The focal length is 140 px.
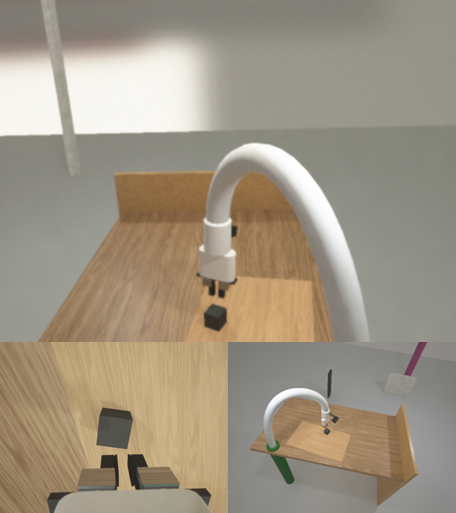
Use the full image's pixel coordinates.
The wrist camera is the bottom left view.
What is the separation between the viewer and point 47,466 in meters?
0.227

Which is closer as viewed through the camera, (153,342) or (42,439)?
(153,342)

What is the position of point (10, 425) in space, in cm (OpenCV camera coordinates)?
(-14.7, -0.3, 20.2)

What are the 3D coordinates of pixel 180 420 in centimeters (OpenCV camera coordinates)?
(9.0, -0.9, 19.4)

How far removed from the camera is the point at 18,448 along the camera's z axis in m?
0.215

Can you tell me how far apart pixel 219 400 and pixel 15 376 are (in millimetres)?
260

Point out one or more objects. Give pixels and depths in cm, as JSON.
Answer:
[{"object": "cube", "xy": [114, 428], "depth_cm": 16.0}]

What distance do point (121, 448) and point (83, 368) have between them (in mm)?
106

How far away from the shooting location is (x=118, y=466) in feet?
0.733

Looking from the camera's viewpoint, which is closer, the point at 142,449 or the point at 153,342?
the point at 153,342

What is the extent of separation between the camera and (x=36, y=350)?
167 mm

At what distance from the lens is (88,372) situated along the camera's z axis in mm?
175

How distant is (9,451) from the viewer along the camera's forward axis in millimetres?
217

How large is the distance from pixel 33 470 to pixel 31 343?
181mm

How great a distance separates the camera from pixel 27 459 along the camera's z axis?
0.222 metres

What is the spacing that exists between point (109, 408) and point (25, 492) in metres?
0.210

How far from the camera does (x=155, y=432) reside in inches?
7.92

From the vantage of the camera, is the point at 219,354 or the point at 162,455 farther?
the point at 162,455
